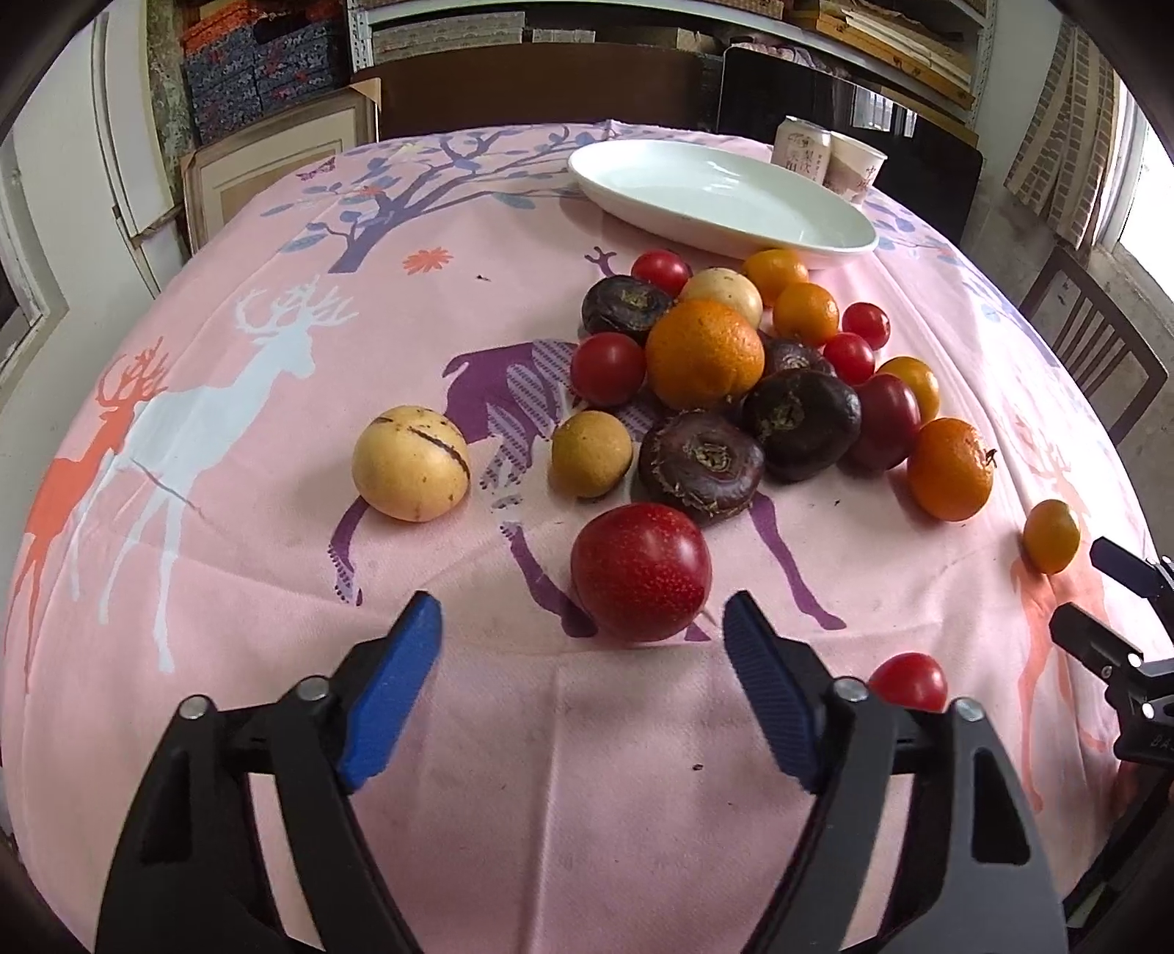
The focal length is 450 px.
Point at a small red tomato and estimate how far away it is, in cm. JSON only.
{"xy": [609, 362], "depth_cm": 16.6}
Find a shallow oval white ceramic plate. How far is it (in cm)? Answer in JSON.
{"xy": [703, 197], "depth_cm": 32.2}
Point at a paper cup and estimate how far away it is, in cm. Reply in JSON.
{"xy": [853, 166], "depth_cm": 33.4}
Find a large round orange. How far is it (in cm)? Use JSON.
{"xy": [703, 352], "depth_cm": 14.9}
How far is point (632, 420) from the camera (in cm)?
17.8
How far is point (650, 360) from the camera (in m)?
0.163
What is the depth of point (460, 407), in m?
0.178
